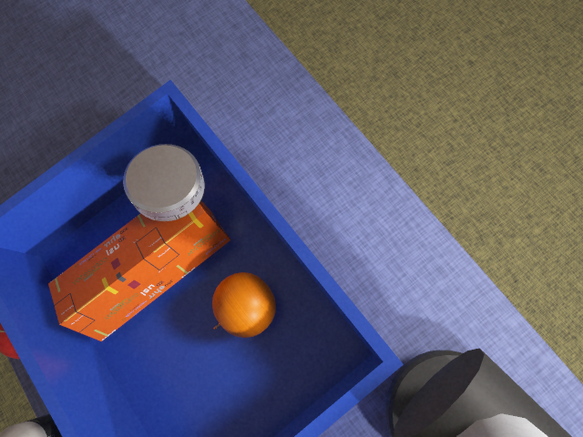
Q: How broad is the can, in millimeters?
A: 82 mm
Q: What is the true 3D distance from the can at [164, 182] to the box at [133, 270], in millimeters?
A: 107 mm
